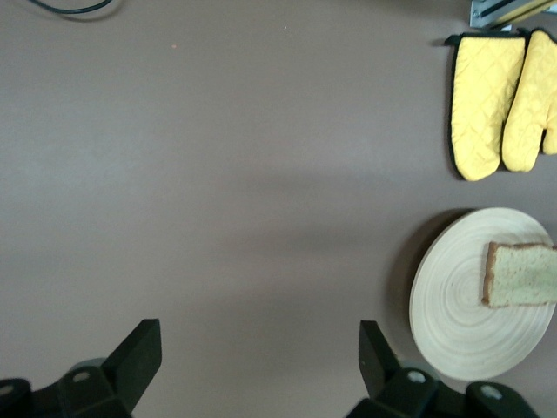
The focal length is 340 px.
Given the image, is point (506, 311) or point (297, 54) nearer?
point (297, 54)

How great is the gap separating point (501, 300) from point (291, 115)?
0.491 meters

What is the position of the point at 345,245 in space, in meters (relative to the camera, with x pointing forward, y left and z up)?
(0.534, -0.101, -0.051)

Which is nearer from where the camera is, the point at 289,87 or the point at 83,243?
the point at 83,243

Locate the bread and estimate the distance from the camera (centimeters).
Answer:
[522, 275], 60.1 centimeters

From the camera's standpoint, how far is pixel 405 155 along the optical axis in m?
0.541

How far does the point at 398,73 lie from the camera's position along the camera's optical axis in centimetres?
52.2

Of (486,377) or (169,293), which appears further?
(486,377)

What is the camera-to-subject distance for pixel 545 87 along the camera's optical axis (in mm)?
550

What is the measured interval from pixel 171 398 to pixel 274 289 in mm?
219

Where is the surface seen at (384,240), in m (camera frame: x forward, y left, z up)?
(0.550, -0.168, -0.046)

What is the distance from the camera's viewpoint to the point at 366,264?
1.796ft

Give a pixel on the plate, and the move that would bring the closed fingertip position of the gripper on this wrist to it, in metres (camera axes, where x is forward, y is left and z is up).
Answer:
[447, 305], offset (0.412, -0.297, -0.097)

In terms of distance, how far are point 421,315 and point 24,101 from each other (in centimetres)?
64.2

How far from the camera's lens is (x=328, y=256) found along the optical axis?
1.737 feet

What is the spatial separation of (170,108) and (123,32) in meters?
0.107

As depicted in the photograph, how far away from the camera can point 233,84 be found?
0.465 m

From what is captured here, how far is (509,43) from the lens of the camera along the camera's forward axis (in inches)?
21.15

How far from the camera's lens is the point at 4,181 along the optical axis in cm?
41.3
